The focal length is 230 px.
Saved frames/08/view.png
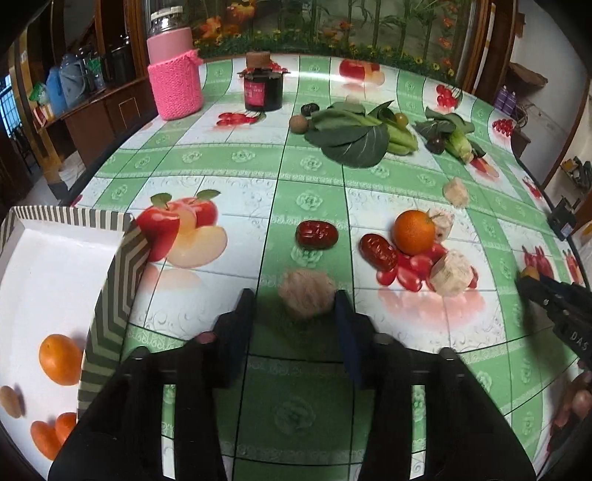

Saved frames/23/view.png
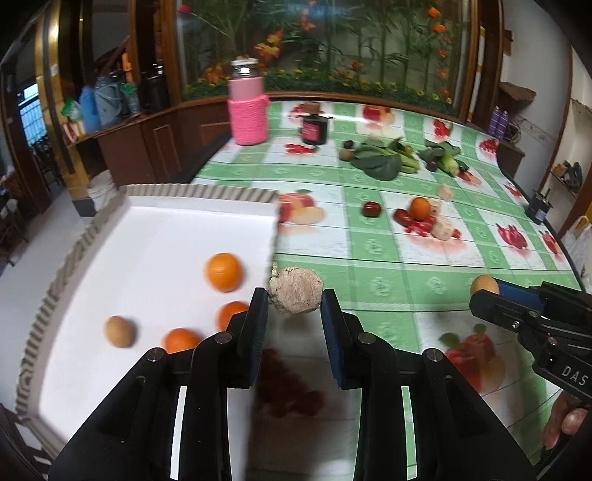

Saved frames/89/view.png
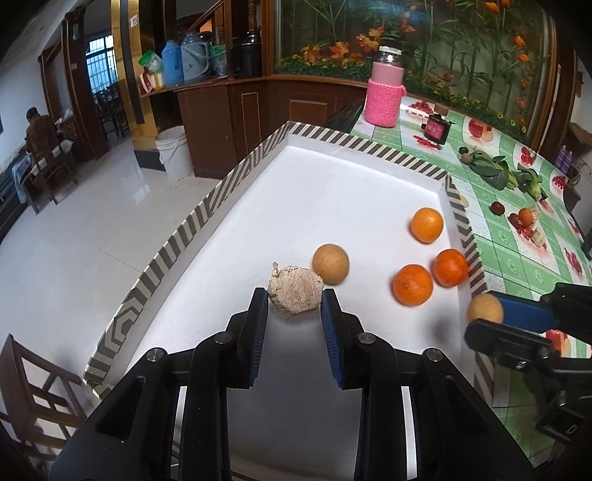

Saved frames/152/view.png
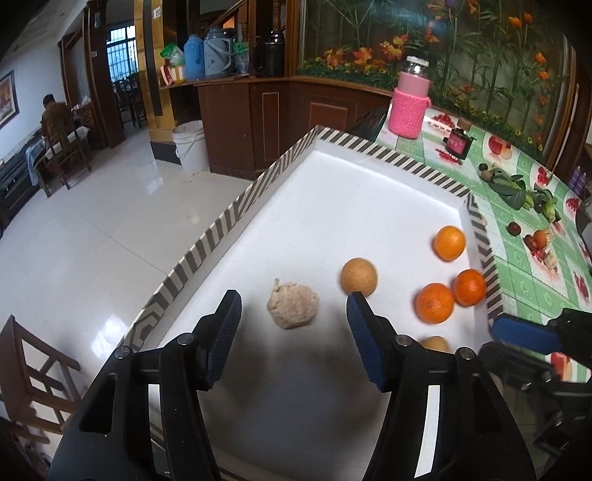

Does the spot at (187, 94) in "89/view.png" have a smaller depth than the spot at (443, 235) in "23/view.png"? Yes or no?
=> no
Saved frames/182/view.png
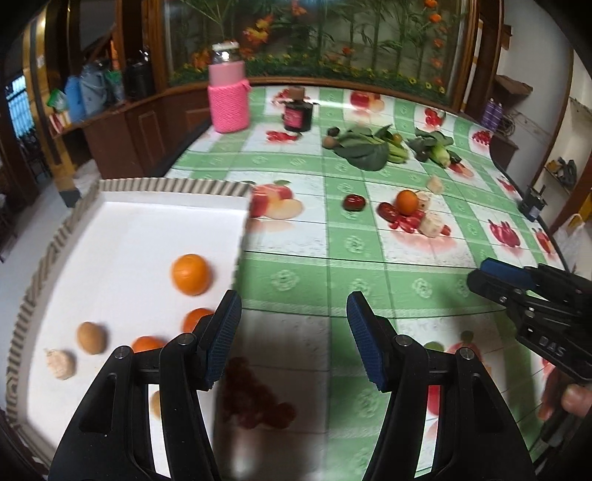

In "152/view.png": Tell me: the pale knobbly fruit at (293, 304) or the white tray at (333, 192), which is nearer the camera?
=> the pale knobbly fruit
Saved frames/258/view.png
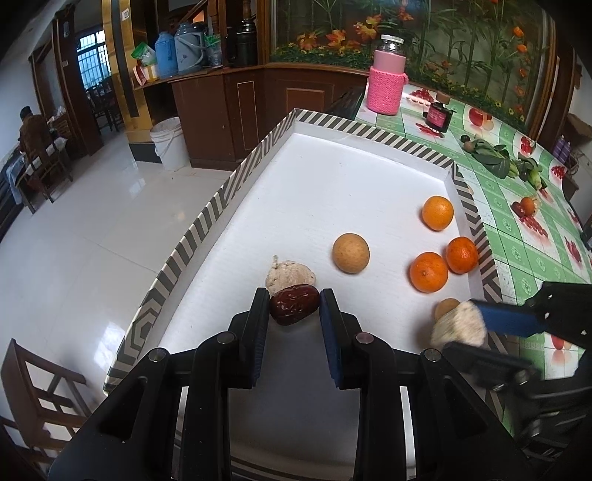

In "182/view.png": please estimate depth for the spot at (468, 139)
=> 467 millimeters
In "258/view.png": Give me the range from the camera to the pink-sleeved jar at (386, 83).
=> 354 millimeters
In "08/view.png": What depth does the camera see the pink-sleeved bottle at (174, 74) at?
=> 220 millimeters
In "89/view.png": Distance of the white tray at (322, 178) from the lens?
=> 246 millimeters
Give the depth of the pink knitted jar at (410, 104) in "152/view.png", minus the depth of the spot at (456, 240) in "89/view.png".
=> 171 millimeters
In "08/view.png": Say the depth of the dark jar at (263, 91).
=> 260 millimeters
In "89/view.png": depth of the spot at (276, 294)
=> 113 millimeters
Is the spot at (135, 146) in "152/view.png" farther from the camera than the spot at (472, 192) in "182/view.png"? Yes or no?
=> yes
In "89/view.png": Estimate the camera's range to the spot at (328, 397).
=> 109 millimeters
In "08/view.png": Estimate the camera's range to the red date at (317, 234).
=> 140 millimeters
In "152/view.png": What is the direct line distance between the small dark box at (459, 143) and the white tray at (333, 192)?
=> 386 millimeters
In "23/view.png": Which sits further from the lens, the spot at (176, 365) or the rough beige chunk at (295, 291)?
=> the rough beige chunk at (295, 291)
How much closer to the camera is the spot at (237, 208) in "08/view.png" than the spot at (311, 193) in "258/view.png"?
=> 38 millimeters
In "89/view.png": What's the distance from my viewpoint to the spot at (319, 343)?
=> 132 millimeters
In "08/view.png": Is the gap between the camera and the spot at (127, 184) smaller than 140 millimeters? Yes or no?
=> no
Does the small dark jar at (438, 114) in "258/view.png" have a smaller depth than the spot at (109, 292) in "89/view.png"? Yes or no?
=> yes
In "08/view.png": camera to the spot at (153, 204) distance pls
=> 171 millimeters
